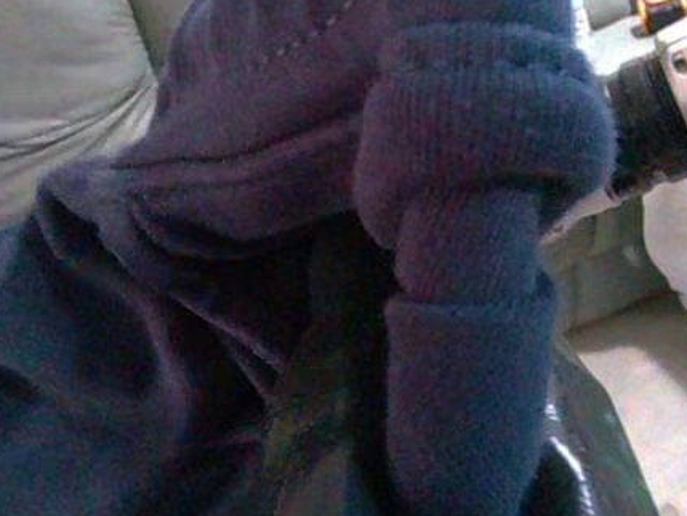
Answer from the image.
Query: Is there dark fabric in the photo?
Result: Yes, dark fabric fills much of the photo.
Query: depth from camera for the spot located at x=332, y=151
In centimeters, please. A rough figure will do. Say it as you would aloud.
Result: Seven centimetres
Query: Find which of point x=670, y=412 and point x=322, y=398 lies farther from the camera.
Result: Point x=670, y=412
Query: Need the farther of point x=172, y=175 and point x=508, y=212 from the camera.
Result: Point x=172, y=175
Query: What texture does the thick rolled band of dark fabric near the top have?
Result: It has a ribbed texture made of fine parallel lines.
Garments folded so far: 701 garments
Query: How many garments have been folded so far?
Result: So far, 701 garments have been folded.
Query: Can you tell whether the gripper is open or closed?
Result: No, the gripper's jaws can't be made out clearly enough to tell.
